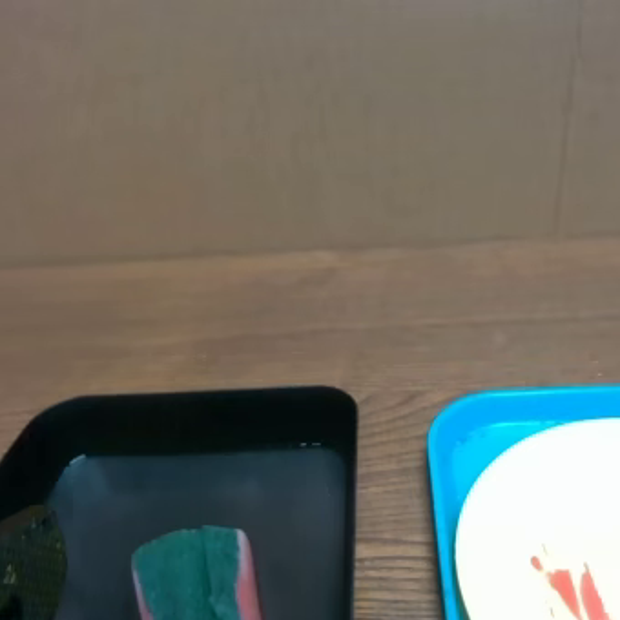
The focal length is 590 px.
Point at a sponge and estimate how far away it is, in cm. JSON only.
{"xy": [194, 577], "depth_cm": 24.8}
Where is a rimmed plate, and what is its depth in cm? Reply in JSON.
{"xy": [566, 495], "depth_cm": 29.7}
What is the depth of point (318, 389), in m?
0.335
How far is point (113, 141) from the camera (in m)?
0.574
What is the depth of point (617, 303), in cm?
47.5
